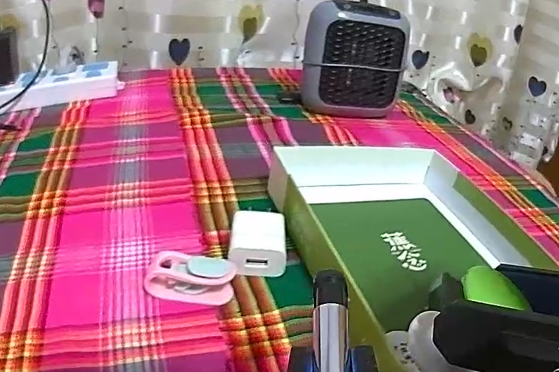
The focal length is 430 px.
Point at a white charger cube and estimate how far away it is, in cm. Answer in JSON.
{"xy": [255, 251], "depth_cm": 24.0}
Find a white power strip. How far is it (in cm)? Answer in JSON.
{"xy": [92, 82], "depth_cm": 41.3}
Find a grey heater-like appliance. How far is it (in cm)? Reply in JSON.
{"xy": [356, 41], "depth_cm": 41.7}
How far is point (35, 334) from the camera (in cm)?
18.3
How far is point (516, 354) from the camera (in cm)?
9.4
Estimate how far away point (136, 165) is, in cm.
32.2
